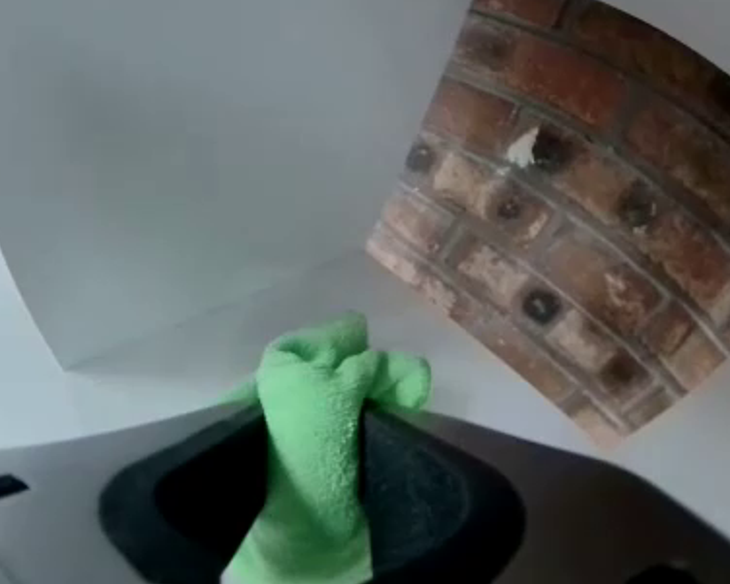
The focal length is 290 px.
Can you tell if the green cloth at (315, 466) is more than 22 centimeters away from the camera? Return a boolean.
False
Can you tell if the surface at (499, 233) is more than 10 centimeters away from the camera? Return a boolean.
True
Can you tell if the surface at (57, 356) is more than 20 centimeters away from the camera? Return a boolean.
False
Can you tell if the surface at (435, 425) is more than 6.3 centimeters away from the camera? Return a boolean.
True
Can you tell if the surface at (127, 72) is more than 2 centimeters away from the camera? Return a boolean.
True
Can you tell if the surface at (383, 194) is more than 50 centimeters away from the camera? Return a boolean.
False
